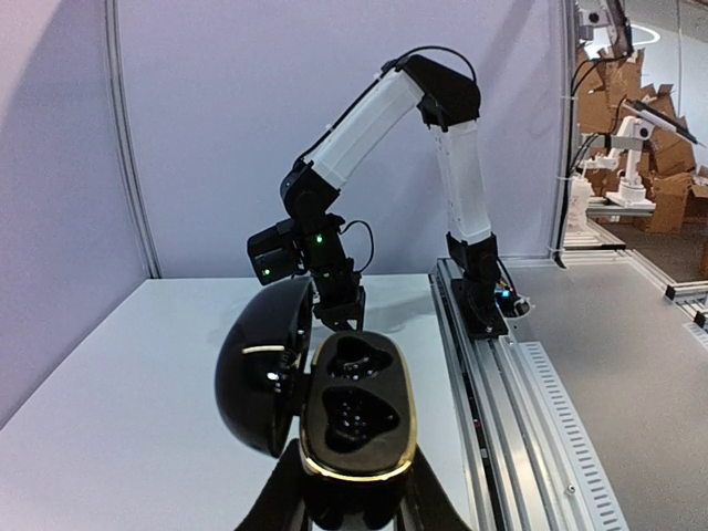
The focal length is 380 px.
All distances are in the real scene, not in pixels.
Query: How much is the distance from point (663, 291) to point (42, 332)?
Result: Around 128.1 cm
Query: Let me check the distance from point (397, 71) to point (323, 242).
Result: Around 24.9 cm
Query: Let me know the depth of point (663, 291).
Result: Around 64.2 cm
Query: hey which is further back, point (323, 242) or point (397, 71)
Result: Point (323, 242)
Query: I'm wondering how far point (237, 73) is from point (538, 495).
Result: Around 88.9 cm
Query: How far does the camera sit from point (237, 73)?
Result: Around 72.2 cm
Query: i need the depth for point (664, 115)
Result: Around 52.0 cm
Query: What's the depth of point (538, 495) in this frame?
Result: Around 31.5 cm
